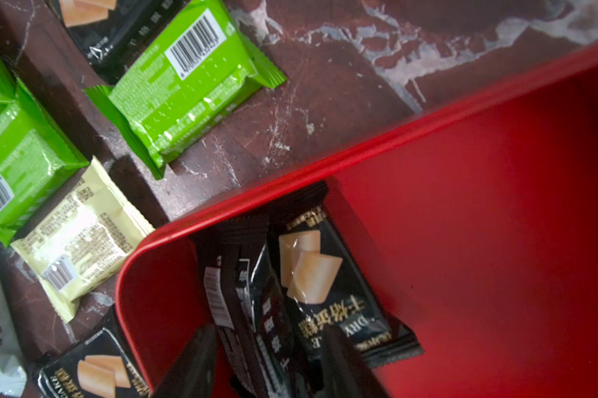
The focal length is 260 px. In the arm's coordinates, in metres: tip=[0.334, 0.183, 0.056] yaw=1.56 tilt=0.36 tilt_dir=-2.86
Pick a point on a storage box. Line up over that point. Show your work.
Storage box: at (487, 200)
Going straight down, the gripper lands at: (271, 316)
Error right in the picture ~ 0.092 m
Error up in the picture ~ 0.044 m
Picture right, in the arm's axes = (cos(yaw), sin(yaw)) = (cos(1.56), sin(1.56)) = (0.011, 1.000)
Picture up, in the arm's axes = (-sin(yaw), cos(yaw)) = (-1.000, 0.011)
Move = error right * picture right + error up * picture up = 0.092 * (0.011, 1.000) + 0.044 * (-1.000, 0.011) = (-0.043, 0.092) m
Goal = tip + move = (0.334, 0.183) + (-0.043, 0.092) = (0.291, 0.275) m
Length of the move = sqrt((-0.043)**2 + 0.092**2) = 0.102 m
Already lined up (within 0.02 m)? 0.102 >= 0.02, so no
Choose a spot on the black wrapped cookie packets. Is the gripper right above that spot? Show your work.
Black wrapped cookie packets: at (251, 281)
Going straight down, the gripper lands at: (271, 316)
Error right in the picture ~ -0.008 m
Error up in the picture ~ 0.015 m
Picture right, in the arm's axes = (cos(yaw), sin(yaw)) = (cos(1.56), sin(1.56)) = (0.011, 1.000)
Picture up, in the arm's axes = (-sin(yaw), cos(yaw)) = (-1.000, 0.011)
Move = error right * picture right + error up * picture up = -0.008 * (0.011, 1.000) + 0.015 * (-1.000, 0.011) = (-0.015, -0.008) m
Goal = tip + move = (0.334, 0.183) + (-0.015, -0.008) = (0.319, 0.175) m
Length of the move = sqrt((-0.015)**2 + (-0.008)**2) = 0.017 m
Lined up (within 0.02 m)? 0.017 < 0.02, so yes
